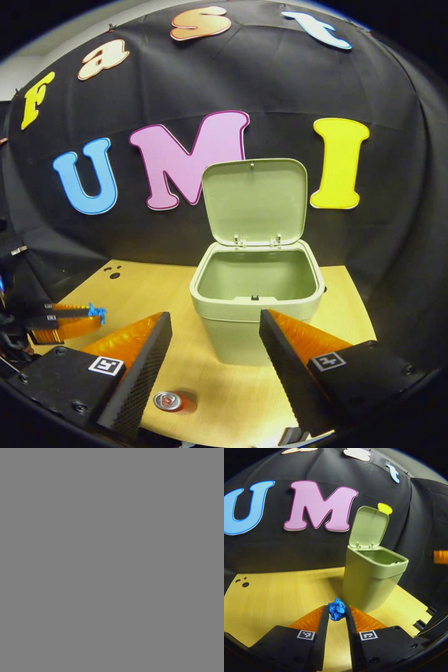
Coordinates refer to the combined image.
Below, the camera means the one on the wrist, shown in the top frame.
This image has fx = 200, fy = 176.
Question: Estimate how far the spot at pixel (64, 227) lies from the wooden tabletop at (160, 291) in the physical scene. Reply in plain English.
Answer: Straight-line distance, the wooden tabletop at (160, 291) to the spot at pixel (64, 227): 60.9 cm.

Question: What distance separates the wooden tabletop at (160, 291) from the camera? Answer in a sentence.
Answer: The distance from the camera to the wooden tabletop at (160, 291) is 62.8 cm.

Question: Less than 90 cm between the lens and the spot at pixel (243, 278)?
Answer: yep

Question: Could you estimate how far the spot at pixel (164, 170) is from the camera? Answer in a sentence.
Answer: The spot at pixel (164, 170) lies at roughly 53.8 cm from the camera.

Question: Has the spot at pixel (64, 227) got more than 200 cm of space between it and the camera?
Answer: nope

Question: The spot at pixel (275, 154) and the spot at pixel (93, 200): which one is nearer to the camera? Answer in a sentence.
Answer: From the camera's viewpoint, the closer of the spot at pixel (275, 154) and the spot at pixel (93, 200) is the spot at pixel (275, 154).

Question: What distance is there between the spot at pixel (164, 170) and the spot at pixel (275, 154)? Answer in a sentence.
Answer: The spot at pixel (164, 170) and the spot at pixel (275, 154) sit about 30.6 cm from each other.

Question: Say how far the spot at pixel (288, 291) is from the spot at pixel (336, 250). Answer in a sentence.
Answer: In the real scene, the spot at pixel (288, 291) and the spot at pixel (336, 250) are separated by 29.8 cm, point to point.

